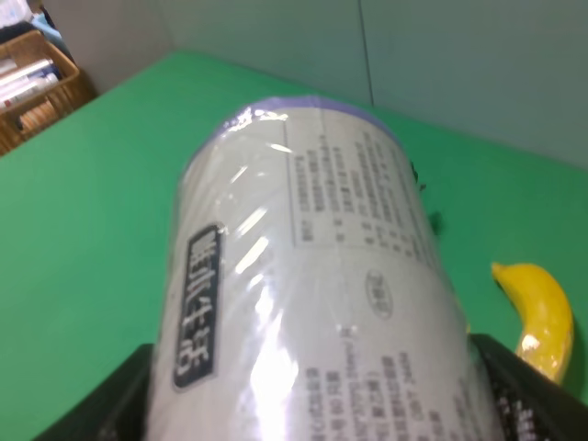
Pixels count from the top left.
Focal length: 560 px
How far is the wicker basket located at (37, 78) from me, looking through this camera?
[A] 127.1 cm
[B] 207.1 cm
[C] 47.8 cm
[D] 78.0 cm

A

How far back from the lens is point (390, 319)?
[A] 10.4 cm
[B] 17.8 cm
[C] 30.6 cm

A

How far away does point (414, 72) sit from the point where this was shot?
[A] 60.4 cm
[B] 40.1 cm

A

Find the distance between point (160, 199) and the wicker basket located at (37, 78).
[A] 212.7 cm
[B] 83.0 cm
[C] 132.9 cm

B

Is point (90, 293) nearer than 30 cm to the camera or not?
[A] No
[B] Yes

A

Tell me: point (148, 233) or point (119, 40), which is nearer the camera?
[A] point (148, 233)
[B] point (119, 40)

A

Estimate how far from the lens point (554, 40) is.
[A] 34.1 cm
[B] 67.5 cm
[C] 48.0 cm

C

